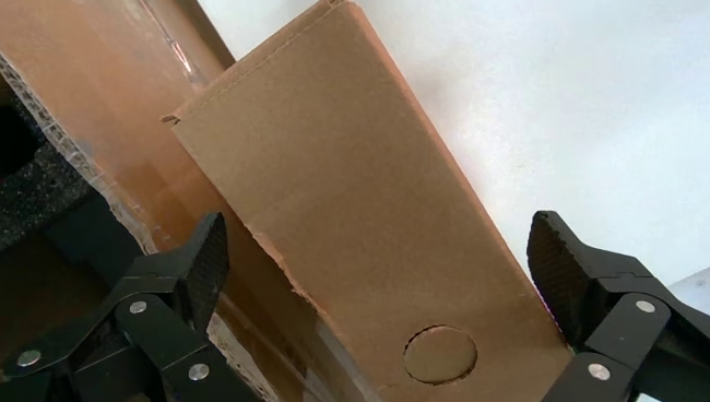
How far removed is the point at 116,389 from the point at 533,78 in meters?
0.332

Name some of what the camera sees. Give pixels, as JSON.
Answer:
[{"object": "box", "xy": [345, 174]}]

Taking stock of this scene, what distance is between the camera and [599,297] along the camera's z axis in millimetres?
119

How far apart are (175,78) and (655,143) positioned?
0.344 meters

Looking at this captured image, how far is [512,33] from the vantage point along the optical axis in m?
0.336

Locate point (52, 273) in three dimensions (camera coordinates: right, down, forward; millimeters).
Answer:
(-247, 60, 378)

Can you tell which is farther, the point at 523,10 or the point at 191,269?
the point at 523,10

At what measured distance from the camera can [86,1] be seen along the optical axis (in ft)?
0.687

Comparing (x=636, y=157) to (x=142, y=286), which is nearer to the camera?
(x=142, y=286)

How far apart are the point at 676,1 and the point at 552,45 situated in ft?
0.280

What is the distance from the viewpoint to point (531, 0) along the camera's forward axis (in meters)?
0.328

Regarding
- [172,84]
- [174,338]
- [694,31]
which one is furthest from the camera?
[694,31]

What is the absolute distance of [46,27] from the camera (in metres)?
0.170

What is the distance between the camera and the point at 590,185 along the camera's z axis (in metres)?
0.377

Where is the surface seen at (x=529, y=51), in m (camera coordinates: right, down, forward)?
(0.123, -0.106, 0.340)

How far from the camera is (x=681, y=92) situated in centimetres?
35.1

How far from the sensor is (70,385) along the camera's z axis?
93mm

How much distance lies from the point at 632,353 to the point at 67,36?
208 millimetres
